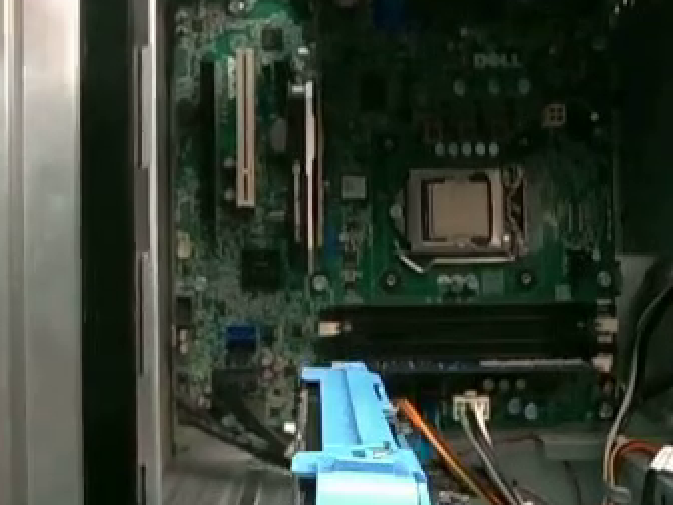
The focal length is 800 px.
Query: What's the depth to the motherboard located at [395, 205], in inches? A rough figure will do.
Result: 17 in.
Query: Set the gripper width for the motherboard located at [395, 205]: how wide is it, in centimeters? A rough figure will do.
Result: 24 cm.
